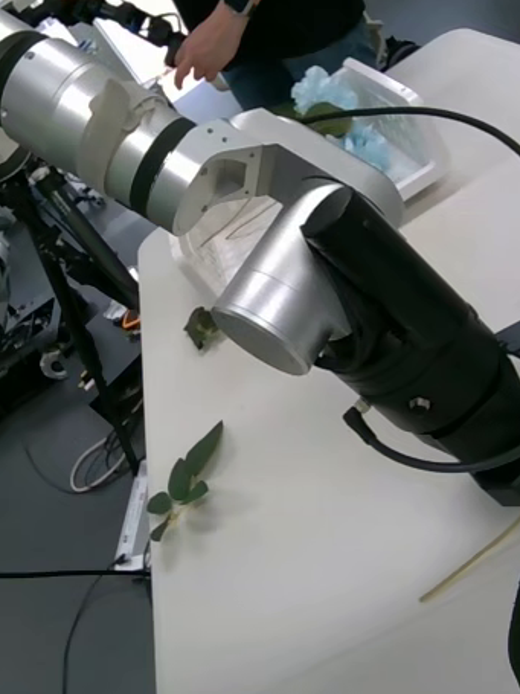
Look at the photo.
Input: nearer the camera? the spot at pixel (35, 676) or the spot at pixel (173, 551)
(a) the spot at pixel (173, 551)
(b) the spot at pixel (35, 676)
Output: (a) the spot at pixel (173, 551)
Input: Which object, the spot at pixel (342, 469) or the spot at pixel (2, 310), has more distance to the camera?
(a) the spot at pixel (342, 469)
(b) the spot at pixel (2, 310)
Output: (b) the spot at pixel (2, 310)
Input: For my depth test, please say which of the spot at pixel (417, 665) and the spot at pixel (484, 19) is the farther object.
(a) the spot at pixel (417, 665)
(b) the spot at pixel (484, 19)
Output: (b) the spot at pixel (484, 19)
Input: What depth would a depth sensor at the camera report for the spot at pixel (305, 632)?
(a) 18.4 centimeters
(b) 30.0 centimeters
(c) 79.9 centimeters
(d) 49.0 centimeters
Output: (d) 49.0 centimeters
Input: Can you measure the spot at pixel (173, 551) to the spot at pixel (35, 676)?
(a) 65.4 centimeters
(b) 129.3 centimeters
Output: (b) 129.3 centimeters
